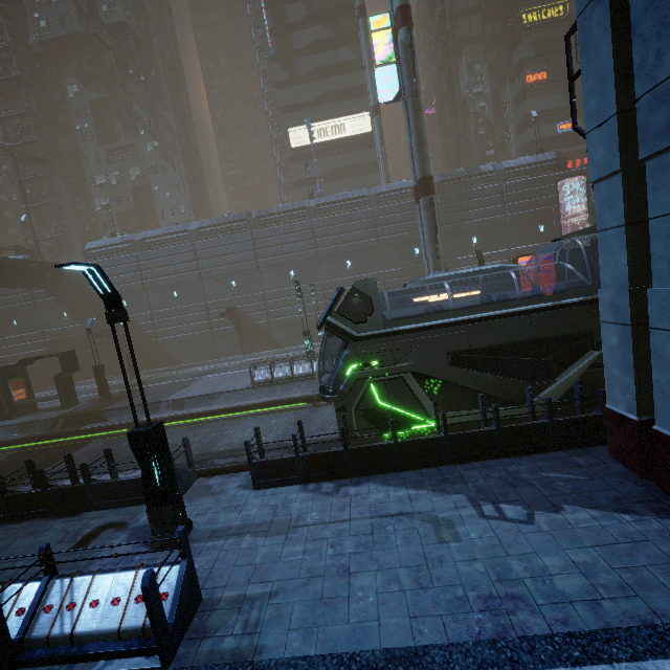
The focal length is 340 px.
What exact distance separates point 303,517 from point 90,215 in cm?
5708

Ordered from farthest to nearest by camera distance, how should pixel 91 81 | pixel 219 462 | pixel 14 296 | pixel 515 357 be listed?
1. pixel 91 81
2. pixel 14 296
3. pixel 219 462
4. pixel 515 357

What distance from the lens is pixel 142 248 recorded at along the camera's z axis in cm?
3394

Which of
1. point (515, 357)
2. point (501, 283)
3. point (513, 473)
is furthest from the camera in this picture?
point (501, 283)

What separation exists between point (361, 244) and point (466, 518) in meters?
28.8

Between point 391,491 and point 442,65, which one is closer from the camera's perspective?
point 391,491

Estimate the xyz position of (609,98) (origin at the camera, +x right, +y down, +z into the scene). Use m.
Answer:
(4.66, -4.00, 5.68)

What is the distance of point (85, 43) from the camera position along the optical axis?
43.8m

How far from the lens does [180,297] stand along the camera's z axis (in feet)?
112

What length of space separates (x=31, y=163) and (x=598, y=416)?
6794 centimetres

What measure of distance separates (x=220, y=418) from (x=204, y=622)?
1334 centimetres

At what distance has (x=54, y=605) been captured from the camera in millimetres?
5074

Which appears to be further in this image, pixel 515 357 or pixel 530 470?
pixel 515 357

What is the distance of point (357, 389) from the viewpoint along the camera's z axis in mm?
9781

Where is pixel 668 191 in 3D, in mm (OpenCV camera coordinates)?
(4957, -2140, 4980)

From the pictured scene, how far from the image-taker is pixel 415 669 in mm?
3900

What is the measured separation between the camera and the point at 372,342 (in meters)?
9.17

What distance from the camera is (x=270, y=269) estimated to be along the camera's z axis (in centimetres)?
3331

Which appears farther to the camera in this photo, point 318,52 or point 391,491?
point 318,52

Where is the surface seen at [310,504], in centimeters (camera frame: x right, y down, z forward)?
(-54, 373, 739)

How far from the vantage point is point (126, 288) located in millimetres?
34125

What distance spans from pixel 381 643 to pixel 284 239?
31798mm

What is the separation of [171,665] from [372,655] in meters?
2.67
